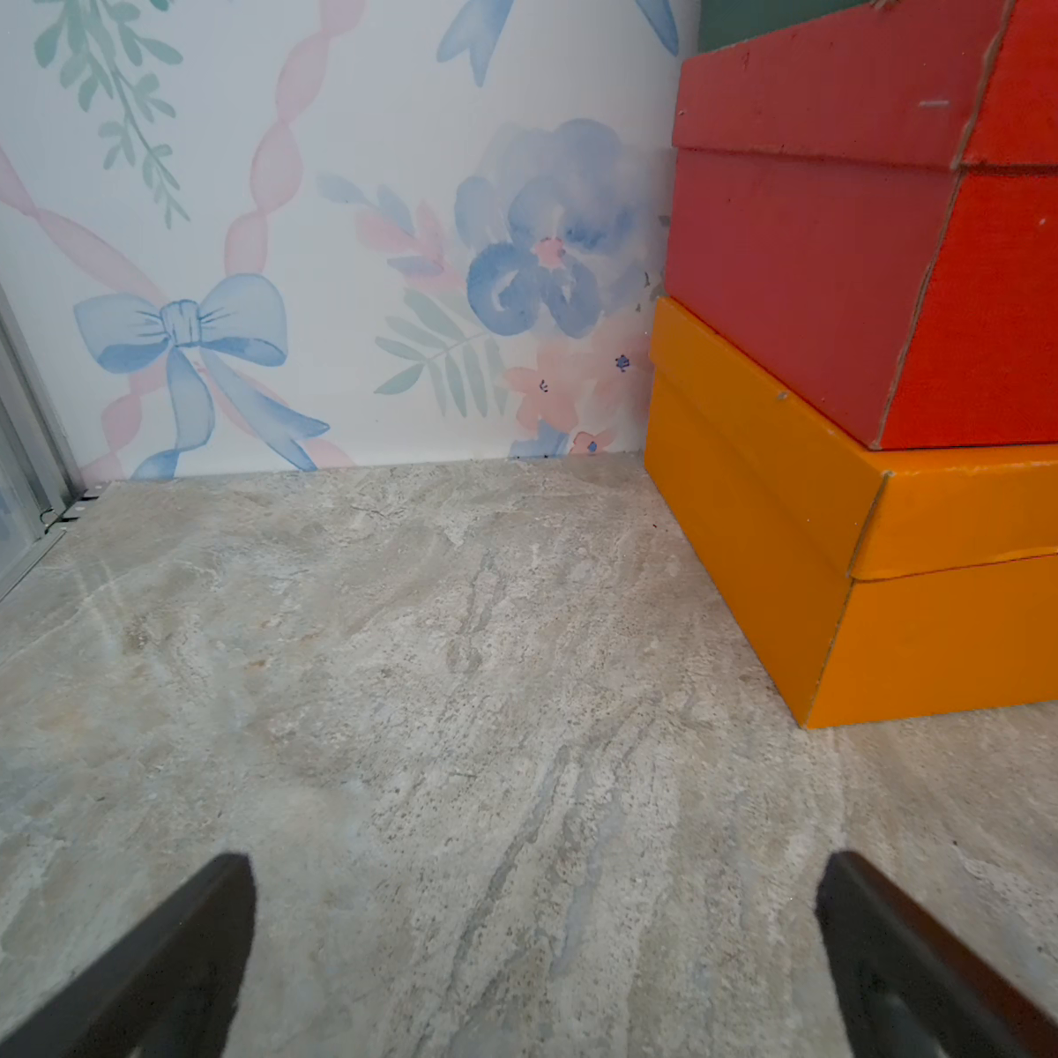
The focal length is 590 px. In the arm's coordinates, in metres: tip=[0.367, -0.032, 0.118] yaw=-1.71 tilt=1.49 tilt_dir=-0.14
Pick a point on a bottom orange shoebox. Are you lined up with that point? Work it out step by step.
Bottom orange shoebox: at (949, 578)
Where the gripper would land, going straight down: below the picture
Error right in the picture ≈ 0.149 m
Error up in the picture ≈ 0.122 m
Picture right, in the arm's axes = (cos(yaw), sin(yaw)) = (cos(-1.71), sin(-1.71)) = (-0.139, -0.990)
Picture up, in the arm's axes = (-sin(yaw), cos(yaw)) = (0.990, -0.139)
Move = error right · picture right + error up · picture up = 0.149 · (-0.139, -0.990) + 0.122 · (0.990, -0.139) = (0.100, -0.164) m
Target = tip + move = (0.367, -0.032) + (0.100, -0.164) = (0.467, -0.196) m
Distance to move = √(0.100² + (-0.164)²) = 0.192 m
Lined up (within 0.02 m)? 0.192 ≥ 0.02, so no
